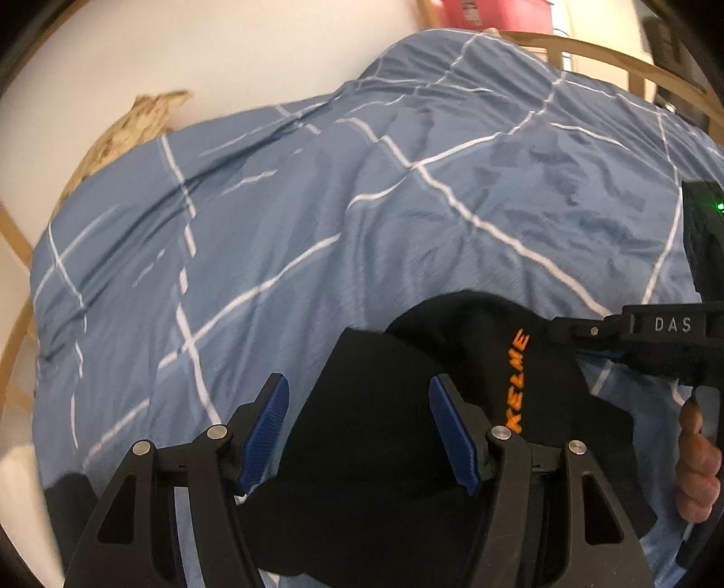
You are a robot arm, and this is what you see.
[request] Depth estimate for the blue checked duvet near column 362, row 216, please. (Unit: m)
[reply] It's 0.265 m away.
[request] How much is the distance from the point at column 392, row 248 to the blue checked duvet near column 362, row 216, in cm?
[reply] Around 5.3 cm, point to point.
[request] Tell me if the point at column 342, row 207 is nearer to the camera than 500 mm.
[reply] Yes
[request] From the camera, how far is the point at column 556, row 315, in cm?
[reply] Roughly 16.7 cm.
